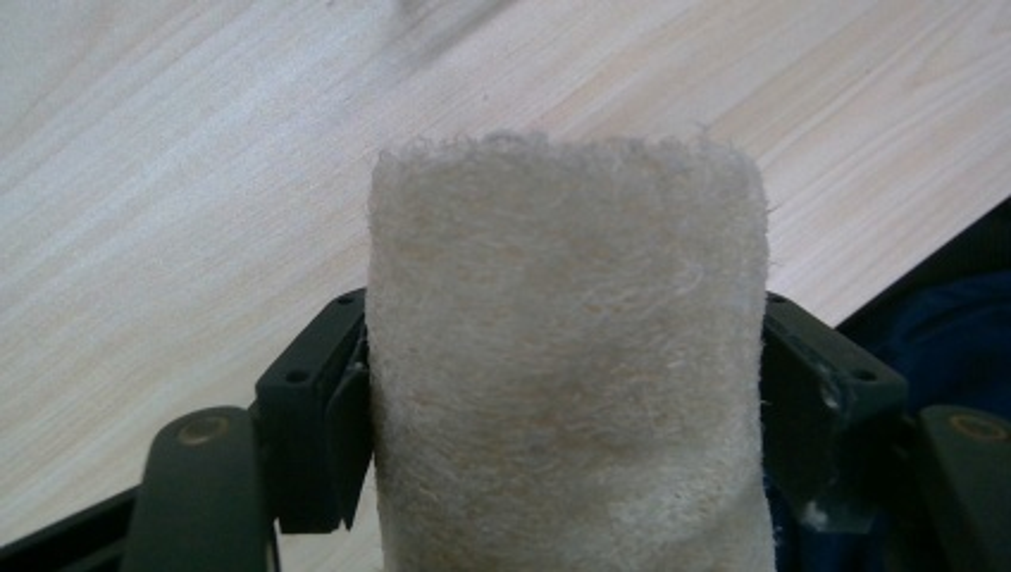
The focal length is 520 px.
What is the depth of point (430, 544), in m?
0.070
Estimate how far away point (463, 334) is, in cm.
6.5
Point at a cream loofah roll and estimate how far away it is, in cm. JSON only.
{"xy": [566, 270], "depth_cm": 6.2}
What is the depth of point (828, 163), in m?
0.209
